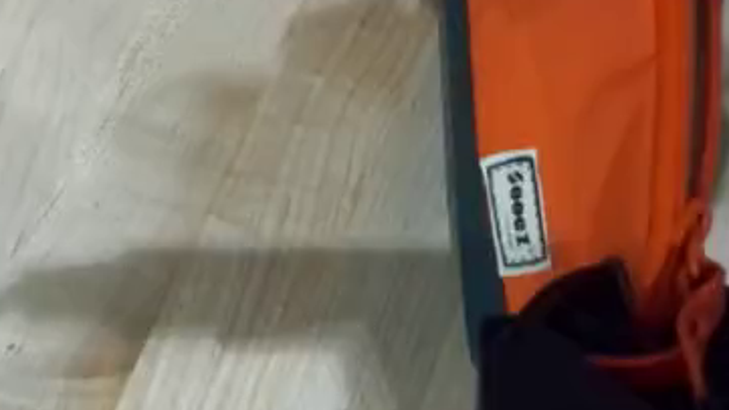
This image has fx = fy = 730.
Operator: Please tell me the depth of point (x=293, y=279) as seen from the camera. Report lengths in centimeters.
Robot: 25.5 cm
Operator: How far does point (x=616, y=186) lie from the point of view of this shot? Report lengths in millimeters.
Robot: 183 mm
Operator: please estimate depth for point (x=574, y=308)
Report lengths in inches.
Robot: 6.5 in
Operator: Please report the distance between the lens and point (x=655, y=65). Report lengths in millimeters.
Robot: 177 mm
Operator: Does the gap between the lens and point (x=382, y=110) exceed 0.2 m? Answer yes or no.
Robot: yes
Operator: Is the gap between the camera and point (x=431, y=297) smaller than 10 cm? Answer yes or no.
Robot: no
